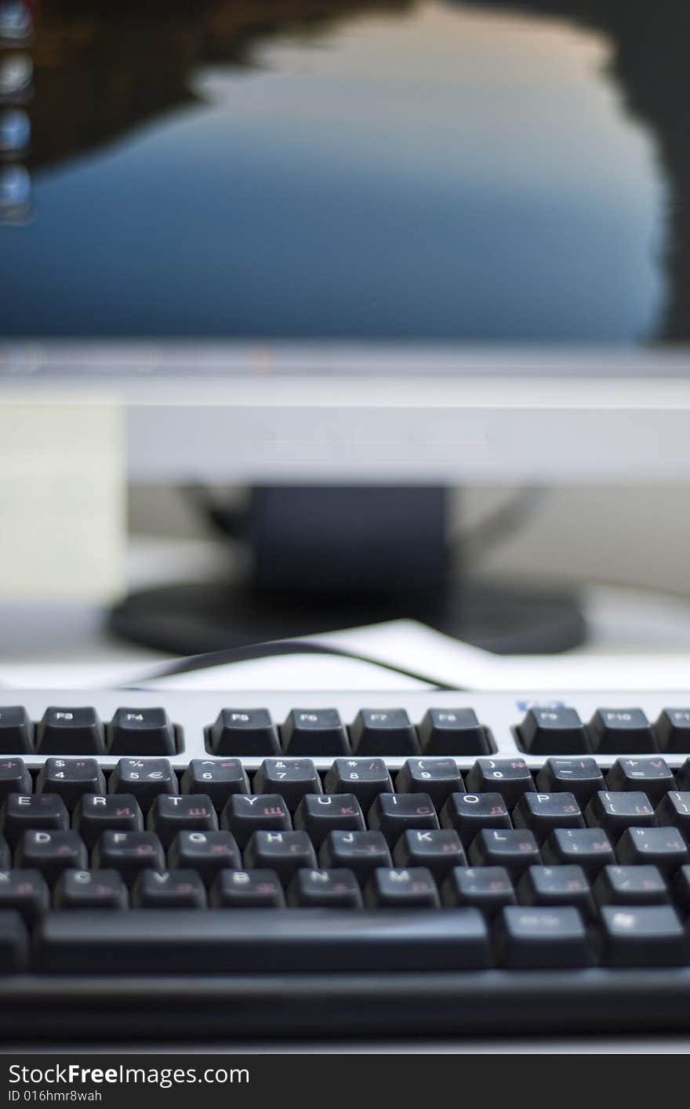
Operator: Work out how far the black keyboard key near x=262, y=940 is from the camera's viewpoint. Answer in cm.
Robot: Approx. 41.4 cm
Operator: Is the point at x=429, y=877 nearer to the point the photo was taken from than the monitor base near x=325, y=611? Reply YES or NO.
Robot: YES
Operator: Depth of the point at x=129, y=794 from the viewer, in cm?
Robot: Approx. 45.8 cm
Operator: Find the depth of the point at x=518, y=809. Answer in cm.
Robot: Approx. 46.2 cm
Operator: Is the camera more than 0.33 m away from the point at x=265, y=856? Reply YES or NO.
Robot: YES
